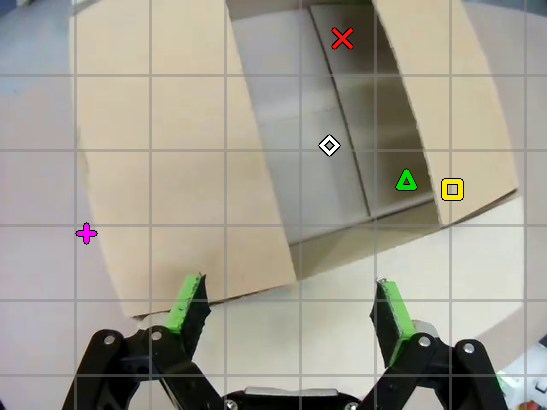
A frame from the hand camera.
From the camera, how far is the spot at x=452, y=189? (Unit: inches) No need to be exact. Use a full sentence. The distance from the camera to the spot at x=452, y=189 is 8 inches.
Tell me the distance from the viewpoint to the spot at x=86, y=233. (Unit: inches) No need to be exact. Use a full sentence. Along the camera's viewing axis, the spot at x=86, y=233 is 11 inches out.
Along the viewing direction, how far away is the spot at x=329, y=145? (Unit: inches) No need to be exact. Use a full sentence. In this image, the depth of the spot at x=329, y=145 is roughly 12 inches.
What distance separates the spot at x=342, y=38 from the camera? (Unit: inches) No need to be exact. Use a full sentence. In camera coordinates, the spot at x=342, y=38 has a depth of 12 inches.
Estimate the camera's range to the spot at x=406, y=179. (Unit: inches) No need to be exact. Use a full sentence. The photo places the spot at x=406, y=179 at a depth of 13 inches.
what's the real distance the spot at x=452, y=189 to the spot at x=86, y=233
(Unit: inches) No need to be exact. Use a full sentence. Measured in 3D, the distance from the spot at x=452, y=189 to the spot at x=86, y=233 is 14 inches.
